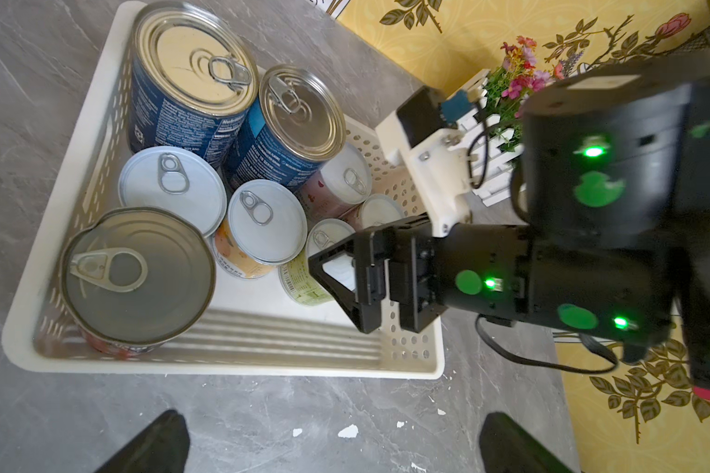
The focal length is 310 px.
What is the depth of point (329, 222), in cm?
31.8
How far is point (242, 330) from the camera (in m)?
0.300
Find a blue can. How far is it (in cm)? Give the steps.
Pixel: (291, 137)
Edges: (271, 180), (318, 78)
Size in pixels = √((318 - 271)² + (180 - 78)²) = 112 px
Actual size ≈ 9.8 cm
Depth = focal length · actual size / size in pixels = 310 · 9.8 / 112 = 27.1 cm
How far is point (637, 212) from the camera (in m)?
0.124
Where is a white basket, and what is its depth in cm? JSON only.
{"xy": [263, 337], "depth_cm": 31.0}
